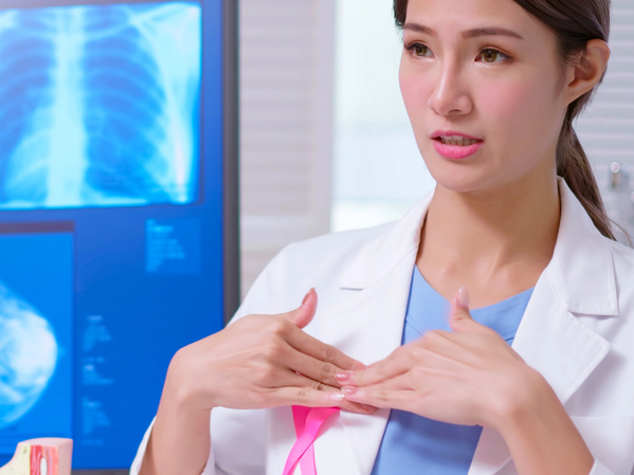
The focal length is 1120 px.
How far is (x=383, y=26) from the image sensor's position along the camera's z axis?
2661 mm

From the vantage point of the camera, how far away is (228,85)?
64.5 inches

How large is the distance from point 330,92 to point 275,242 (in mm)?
369

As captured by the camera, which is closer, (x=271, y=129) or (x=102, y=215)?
(x=102, y=215)

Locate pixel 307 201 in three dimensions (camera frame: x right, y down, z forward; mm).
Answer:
(-24, -84, 2658)

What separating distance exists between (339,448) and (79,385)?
0.48 m

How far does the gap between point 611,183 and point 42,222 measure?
4.43 feet

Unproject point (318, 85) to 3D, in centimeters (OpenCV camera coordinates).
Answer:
(0, -35, 263)

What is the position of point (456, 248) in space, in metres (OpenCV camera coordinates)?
(0.17, 0.01, 1.44)

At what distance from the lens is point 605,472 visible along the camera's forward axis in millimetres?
1177

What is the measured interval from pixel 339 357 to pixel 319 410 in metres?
0.07

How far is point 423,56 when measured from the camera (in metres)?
1.37

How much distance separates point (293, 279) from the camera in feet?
4.92

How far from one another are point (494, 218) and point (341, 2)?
4.44 feet

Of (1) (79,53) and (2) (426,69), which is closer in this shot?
(2) (426,69)

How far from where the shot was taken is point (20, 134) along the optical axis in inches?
63.9

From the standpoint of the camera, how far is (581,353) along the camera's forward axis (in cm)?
131

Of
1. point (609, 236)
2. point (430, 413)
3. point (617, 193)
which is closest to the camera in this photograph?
point (430, 413)

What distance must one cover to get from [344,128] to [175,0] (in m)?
1.07

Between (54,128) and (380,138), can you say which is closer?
(54,128)

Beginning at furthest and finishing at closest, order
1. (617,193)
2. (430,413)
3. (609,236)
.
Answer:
(617,193) > (609,236) > (430,413)

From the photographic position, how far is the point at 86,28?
1.65 metres

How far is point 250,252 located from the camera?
2640 millimetres
